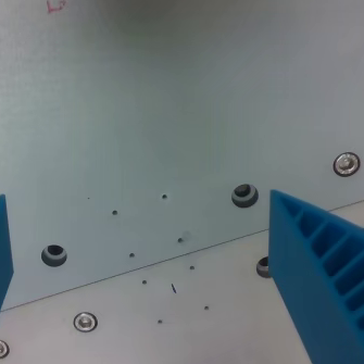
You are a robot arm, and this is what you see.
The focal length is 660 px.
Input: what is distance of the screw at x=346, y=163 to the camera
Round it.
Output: About 50cm.
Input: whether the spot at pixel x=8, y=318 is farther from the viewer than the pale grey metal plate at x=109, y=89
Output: Yes.
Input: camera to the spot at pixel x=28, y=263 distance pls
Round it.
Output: About 51cm.
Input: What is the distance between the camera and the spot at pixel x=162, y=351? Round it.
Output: About 56cm.
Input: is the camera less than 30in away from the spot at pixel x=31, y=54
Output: Yes.
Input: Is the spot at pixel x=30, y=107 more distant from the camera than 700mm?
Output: No.
